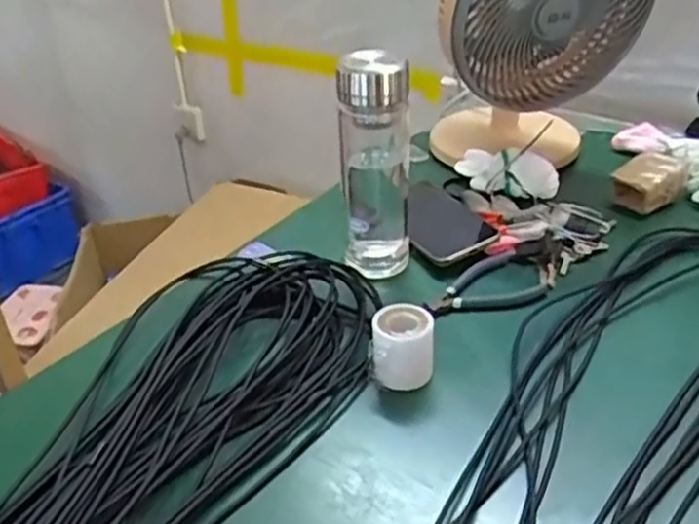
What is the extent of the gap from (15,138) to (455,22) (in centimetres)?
170.2

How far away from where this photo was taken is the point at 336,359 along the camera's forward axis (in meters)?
0.593

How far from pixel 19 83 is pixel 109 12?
461 mm

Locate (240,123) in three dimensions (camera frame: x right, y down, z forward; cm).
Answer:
(-23.7, -30.2, 156.8)

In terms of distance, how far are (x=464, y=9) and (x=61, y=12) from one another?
1372mm

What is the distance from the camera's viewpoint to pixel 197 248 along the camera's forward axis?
5.077 feet

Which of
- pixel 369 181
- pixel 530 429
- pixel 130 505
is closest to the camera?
pixel 130 505

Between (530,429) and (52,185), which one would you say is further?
(52,185)

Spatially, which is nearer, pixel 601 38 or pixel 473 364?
pixel 473 364

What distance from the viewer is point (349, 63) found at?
0.595 m

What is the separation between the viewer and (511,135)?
36.08 inches

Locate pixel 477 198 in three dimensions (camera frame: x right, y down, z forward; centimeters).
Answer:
(14.2, -7.1, 80.3)

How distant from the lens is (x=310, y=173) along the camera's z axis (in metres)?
1.556

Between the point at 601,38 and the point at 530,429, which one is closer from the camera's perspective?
the point at 530,429

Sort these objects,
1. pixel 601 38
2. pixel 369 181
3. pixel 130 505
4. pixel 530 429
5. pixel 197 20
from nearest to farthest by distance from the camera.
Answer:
pixel 130 505 → pixel 530 429 → pixel 369 181 → pixel 601 38 → pixel 197 20

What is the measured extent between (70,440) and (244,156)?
3.808ft

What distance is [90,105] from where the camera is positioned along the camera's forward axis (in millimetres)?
1833

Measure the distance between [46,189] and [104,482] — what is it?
172.2 cm

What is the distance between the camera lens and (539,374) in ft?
1.894

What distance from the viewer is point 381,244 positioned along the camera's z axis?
715mm

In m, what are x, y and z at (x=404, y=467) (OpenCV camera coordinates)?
(0.039, 0.147, 0.514)

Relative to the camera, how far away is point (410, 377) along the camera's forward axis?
56.5cm

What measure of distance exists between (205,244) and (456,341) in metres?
1.024
